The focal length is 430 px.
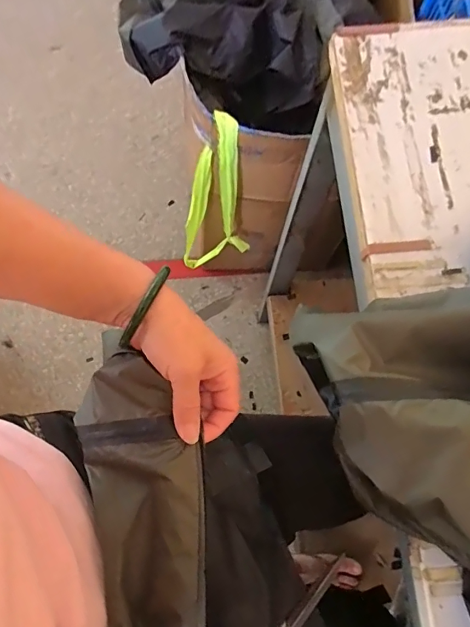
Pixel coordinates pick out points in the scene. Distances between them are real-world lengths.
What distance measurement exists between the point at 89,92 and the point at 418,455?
1476mm

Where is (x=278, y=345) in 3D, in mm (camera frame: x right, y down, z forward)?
(92, 87, 1007)

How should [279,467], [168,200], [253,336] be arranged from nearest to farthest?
[279,467] → [253,336] → [168,200]

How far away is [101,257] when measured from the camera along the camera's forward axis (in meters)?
0.313

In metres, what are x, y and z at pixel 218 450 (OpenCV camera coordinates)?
(-0.018, 0.137, 0.404)

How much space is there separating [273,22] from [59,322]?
31.79 inches

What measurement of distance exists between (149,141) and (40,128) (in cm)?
33.0

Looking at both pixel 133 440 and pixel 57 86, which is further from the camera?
pixel 57 86

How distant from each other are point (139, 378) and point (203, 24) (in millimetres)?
756

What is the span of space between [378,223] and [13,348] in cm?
100.7

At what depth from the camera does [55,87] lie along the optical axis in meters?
1.437

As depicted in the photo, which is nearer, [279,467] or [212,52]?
[279,467]

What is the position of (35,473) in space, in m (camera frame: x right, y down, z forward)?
(-0.179, 0.144, 0.351)

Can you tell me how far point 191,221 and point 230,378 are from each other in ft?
2.307

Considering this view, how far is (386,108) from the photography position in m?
0.530

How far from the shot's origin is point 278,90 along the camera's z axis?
0.920m

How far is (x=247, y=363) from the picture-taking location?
1.174m

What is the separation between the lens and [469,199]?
49.4 cm

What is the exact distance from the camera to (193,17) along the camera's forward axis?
865mm

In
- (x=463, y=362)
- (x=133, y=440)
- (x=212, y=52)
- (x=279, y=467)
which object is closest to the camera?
(x=133, y=440)

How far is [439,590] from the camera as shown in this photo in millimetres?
345

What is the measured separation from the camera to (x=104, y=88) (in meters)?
1.463

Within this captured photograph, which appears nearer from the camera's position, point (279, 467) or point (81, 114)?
point (279, 467)
